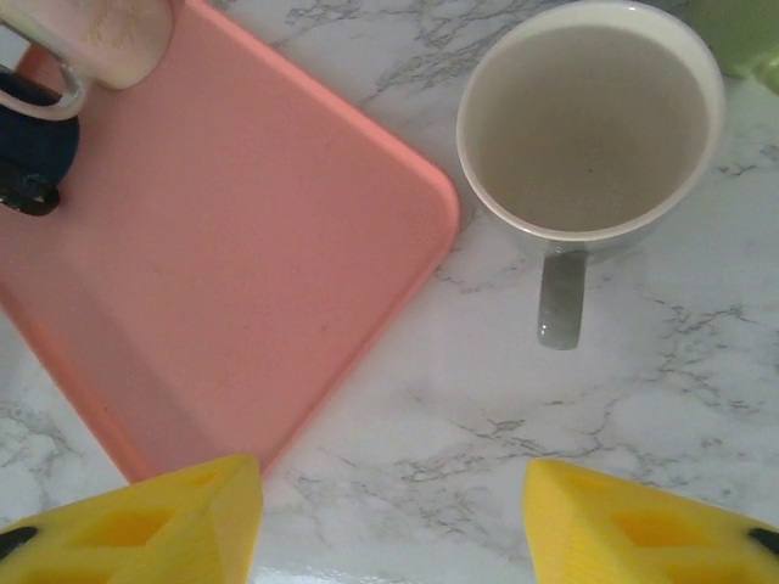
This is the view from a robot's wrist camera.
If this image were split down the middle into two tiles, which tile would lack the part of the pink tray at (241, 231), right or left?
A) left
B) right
B
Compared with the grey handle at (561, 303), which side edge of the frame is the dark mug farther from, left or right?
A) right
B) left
A
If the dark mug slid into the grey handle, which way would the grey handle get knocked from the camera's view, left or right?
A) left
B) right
B
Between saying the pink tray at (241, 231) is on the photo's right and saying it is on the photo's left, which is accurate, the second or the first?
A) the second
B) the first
A
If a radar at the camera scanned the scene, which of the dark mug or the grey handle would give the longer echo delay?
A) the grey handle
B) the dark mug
B
